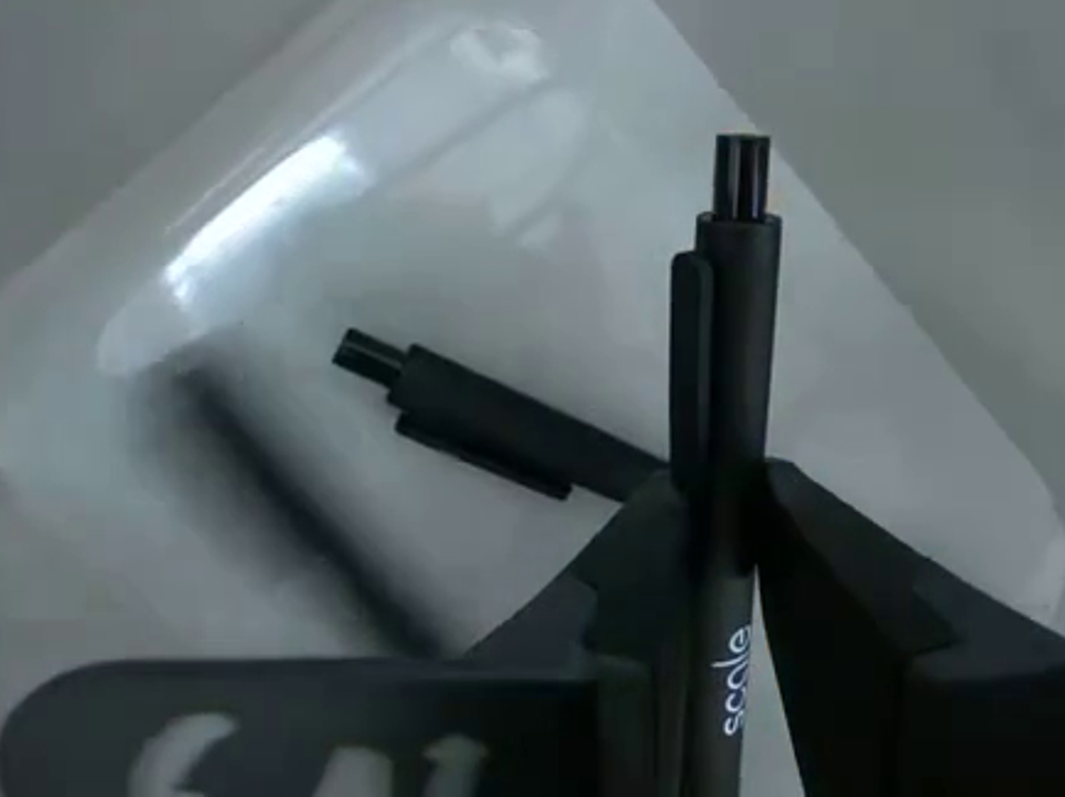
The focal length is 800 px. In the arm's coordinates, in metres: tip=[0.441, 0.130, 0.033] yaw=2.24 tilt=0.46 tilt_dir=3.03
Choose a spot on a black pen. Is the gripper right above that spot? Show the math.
Black pen: at (729, 333)
Going straight down, the gripper lands at: (645, 468)
Offset right in the image ~ -0.005 m (measured in the arm's xy plane; from this camera angle, the point appears right of the landing spot)
Offset up in the image ~ 0.022 m
Image right, in the arm's axes = (cos(yaw), sin(yaw)) = (cos(2.24), sin(2.24)) = (-0.620, 0.784)
Image up, in the arm's axes = (-sin(yaw), cos(yaw)) = (-0.784, -0.620)
Move = offset right * image right + offset up * image up = -0.005 * (-0.620, 0.784) + 0.022 * (-0.784, -0.620) = (-0.014, -0.018) m
Goal = tip + move = (0.441, 0.130) + (-0.014, -0.018) = (0.427, 0.112) m
Length of the move = sqrt((-0.014)**2 + (-0.018)**2) = 0.023 m
Lined up (within 0.02 m)? 0.023 >= 0.02, so no
